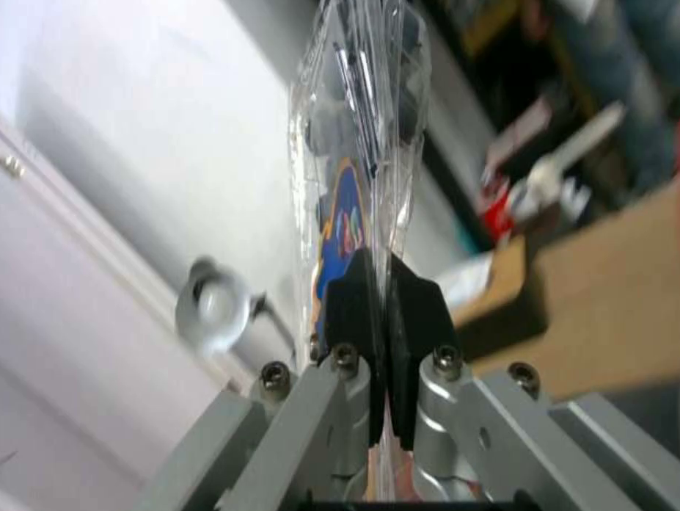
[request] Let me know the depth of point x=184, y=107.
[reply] Approximately 79.0 cm
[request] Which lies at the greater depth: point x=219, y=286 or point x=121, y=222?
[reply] Point x=121, y=222
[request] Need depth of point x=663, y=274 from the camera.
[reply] Approximately 45.5 cm
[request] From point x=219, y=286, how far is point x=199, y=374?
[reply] Approximately 47.4 cm
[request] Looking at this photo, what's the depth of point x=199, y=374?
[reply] Approximately 98.9 cm
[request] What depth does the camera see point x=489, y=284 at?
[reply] Approximately 57.3 cm
